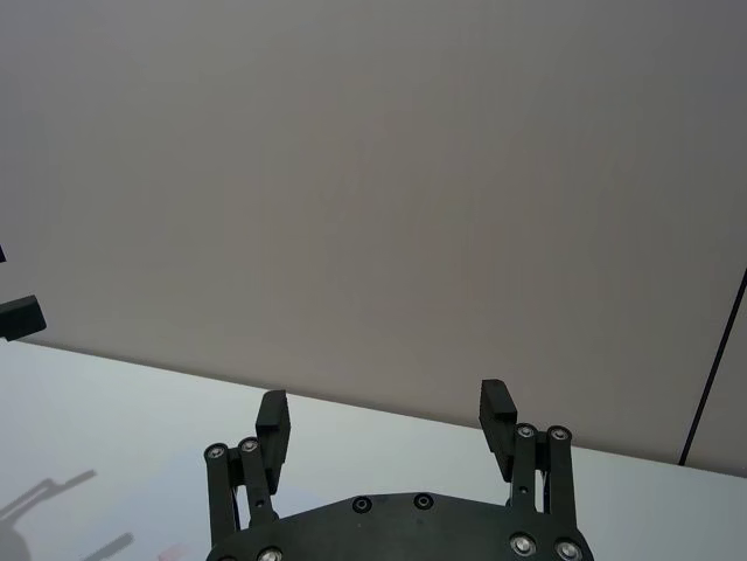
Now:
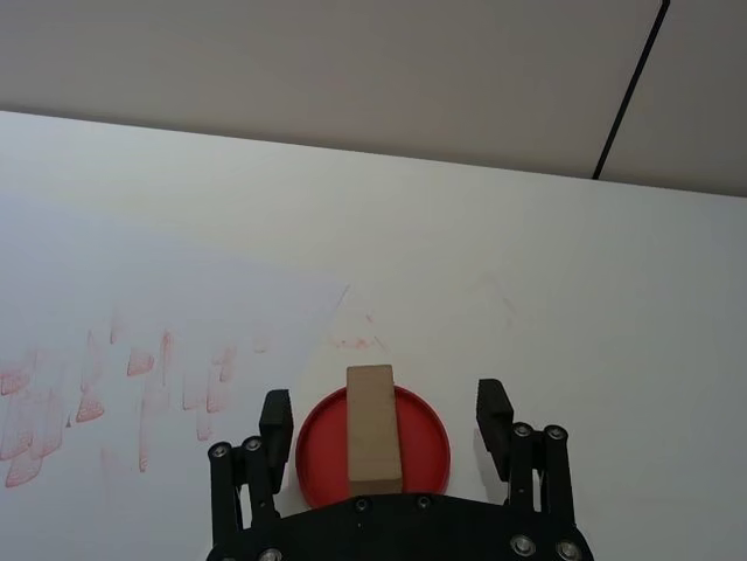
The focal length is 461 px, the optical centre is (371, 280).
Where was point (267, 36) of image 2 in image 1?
[417, 347]
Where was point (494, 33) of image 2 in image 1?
[591, 360]
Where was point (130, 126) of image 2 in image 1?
[290, 395]
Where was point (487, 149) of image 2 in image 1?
[585, 435]
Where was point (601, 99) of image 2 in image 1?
[679, 408]
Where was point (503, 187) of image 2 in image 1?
[605, 472]
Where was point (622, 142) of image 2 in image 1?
[702, 439]
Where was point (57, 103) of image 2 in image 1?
[235, 372]
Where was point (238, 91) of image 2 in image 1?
[384, 378]
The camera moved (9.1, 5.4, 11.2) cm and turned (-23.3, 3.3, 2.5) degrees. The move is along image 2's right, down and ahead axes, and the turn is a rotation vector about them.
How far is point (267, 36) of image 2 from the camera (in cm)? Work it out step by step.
Same point in image 1: (417, 347)
Lens distortion: small
Without the rotation = (417, 347) rotated by (23.3, -3.3, -2.5) degrees = (389, 155)
Parallax in x = 389 − 267 = 122 px
Pixels from centre = 389 − 371 = 18 px
Depth = (focal length × move right − pixels from centre × move ahead) ÷ parallax = (461 × 9.1 − 18 × 11.2) ÷ 122 = (4195.1 − 201.6) ÷ 122 = 3993.5 ÷ 122 = 32.7 cm
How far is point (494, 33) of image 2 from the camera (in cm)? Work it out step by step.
Same point in image 1: (591, 360)
Lens distortion: small
Without the rotation = (591, 360) rotated by (23.3, -3.3, -2.5) degrees = (562, 161)
Parallax in y = 161 − 33 = 128 px
Pixels from centre = 161 − 280 = -119 px
Depth = (focal length × move down − pixels from centre × move ahead) ÷ parallax = (461 × 5.4 − (-119) × 11.2) ÷ 128 = (2489.4 − (-1332.8)) ÷ 128 = 3822.2 ÷ 128 = 29.9 cm
